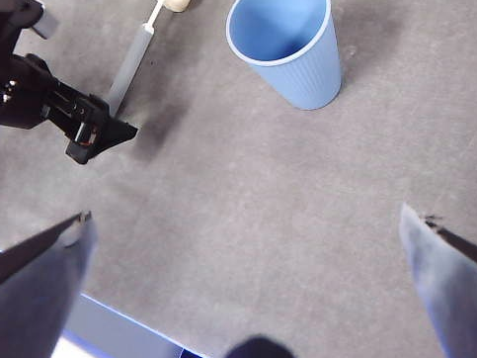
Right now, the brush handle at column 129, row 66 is 40.8 centimetres from the gripper tips.
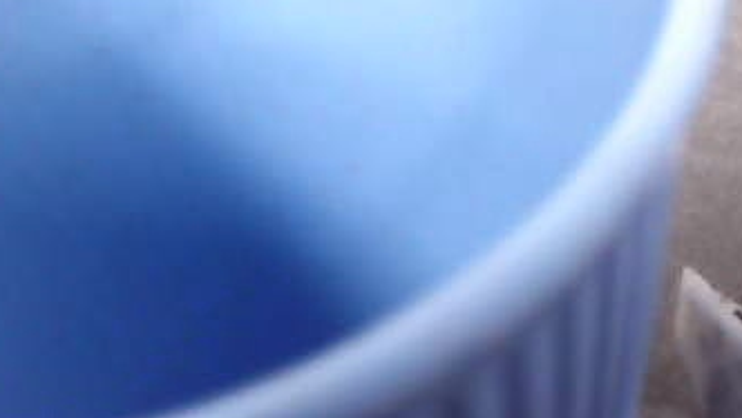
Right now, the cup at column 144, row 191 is 3.1 centimetres from the gripper tips.
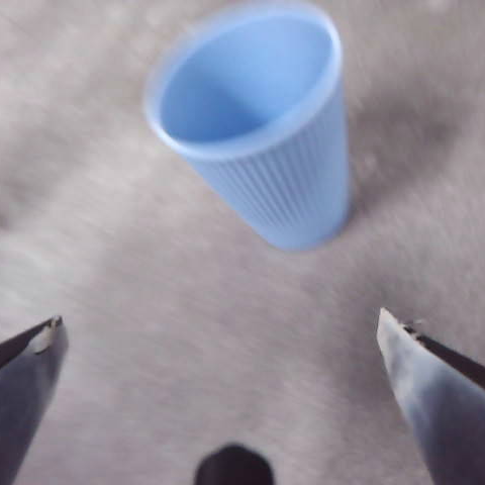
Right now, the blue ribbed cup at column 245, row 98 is 14.6 centimetres from the gripper tips.
